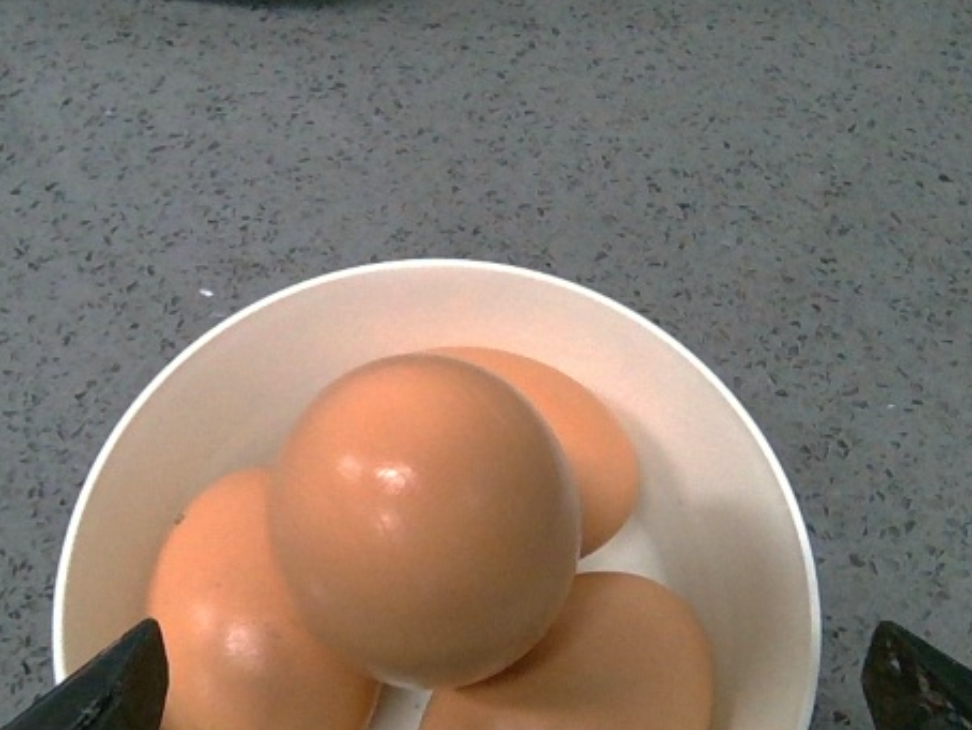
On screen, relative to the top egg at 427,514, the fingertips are lower.
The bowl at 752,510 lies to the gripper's right.
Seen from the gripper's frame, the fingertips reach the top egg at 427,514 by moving 0.8 cm left, 1.3 cm up and 0.7 cm forward.
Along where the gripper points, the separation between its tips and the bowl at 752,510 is 4.1 cm.
